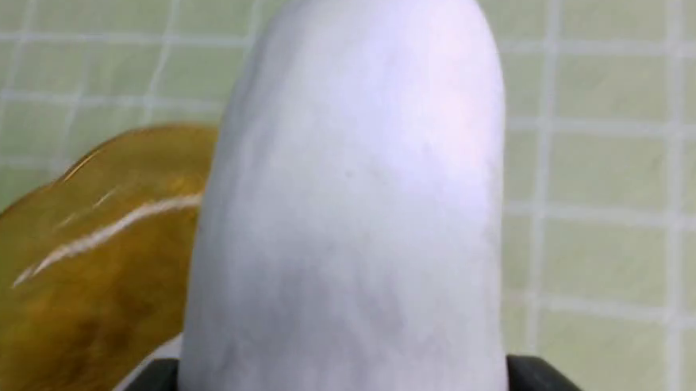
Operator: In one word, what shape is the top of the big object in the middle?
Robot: Rounded
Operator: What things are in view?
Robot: A large whitish rounded object, a shiny amber-brown item, a pale green surface with white grid lines, and dark gripper tips at the bottom edge.
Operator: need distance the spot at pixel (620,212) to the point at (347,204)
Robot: 21.7 cm.
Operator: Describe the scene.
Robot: A smooth, whitish object with a domed end fills the middle of the view, very close to the camera, with dark gripper parts on either side of its base. Behind it on the left is a glossy amber-brown item with a wavy edge. The background is a pale green surface crossed by white lines.
